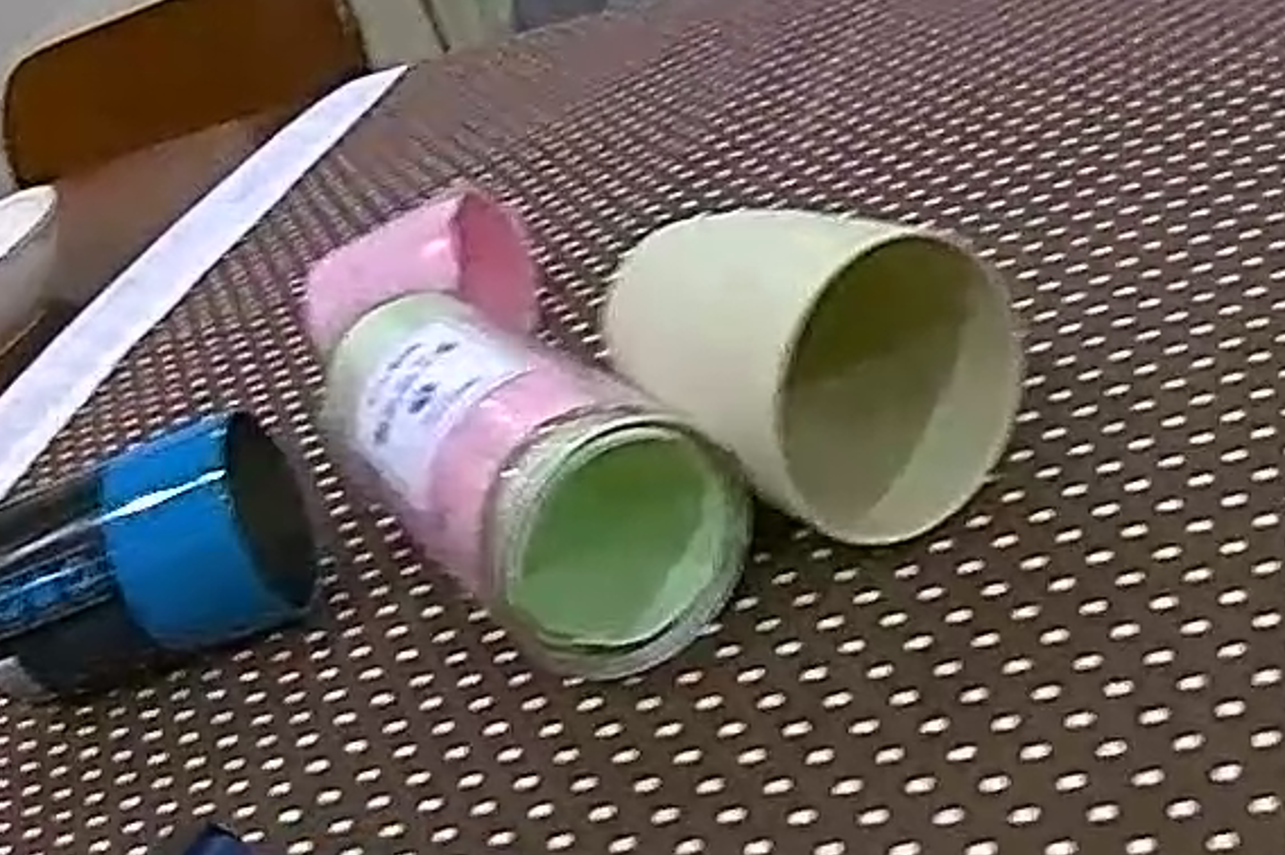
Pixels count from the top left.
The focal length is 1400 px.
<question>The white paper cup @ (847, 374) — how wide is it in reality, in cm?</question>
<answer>About 7.4 centimeters, judging by the image.</answer>
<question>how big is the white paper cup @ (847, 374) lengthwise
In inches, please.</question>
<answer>Maybe 4.1 inches.</answer>
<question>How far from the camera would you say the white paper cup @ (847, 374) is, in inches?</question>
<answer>15.1 inches, roughly.</answer>
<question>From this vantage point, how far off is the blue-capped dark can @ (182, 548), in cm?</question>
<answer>It's roughly 36.5 centimeters from the lens.</answer>
